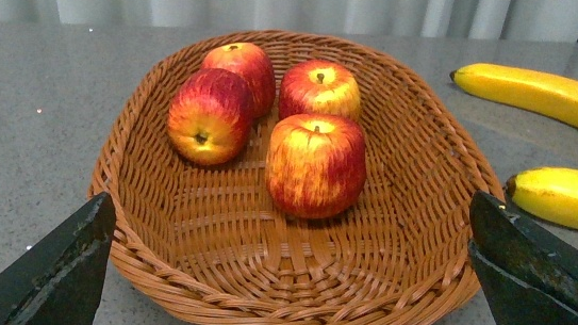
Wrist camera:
In the end effector frame, what up/down move lines me up with the apple basket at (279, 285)?
A: 14 centimetres down
B: 14 centimetres up
A: 14 centimetres down
What's the distance from the claw tips to the red apple at (245, 60)?
A: 27 centimetres
B: 7 centimetres
C: 14 centimetres
D: 54 centimetres
A: 27 centimetres
Distance between end-effector fingertips and the long curved yellow banana at (558, 97)?
A: 45 centimetres
B: 88 centimetres
A: 45 centimetres
